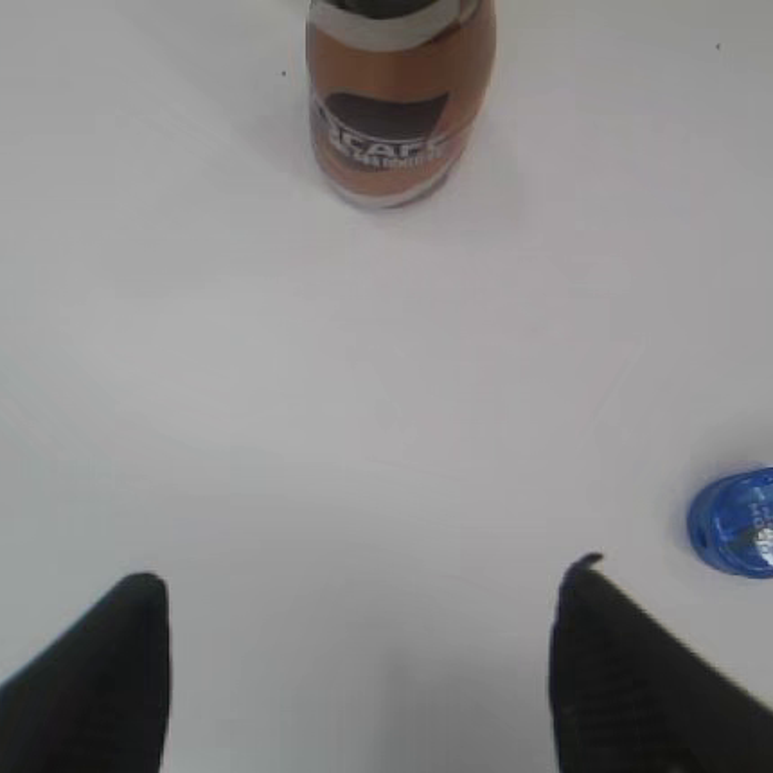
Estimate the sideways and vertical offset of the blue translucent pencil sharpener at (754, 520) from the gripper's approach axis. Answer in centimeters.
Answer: Move 14 centimeters to the right and 7 centimeters down.
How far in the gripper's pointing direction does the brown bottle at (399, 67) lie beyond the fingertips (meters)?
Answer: 0.15 meters.
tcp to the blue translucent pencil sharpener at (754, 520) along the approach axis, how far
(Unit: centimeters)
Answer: Around 17 centimeters to go.
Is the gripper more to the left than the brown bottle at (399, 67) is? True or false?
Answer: True.
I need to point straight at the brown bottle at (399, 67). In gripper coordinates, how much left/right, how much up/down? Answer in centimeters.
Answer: Aligning the claw with the brown bottle at (399, 67) in the gripper's frame takes 1 centimeter to the right and 7 centimeters up.
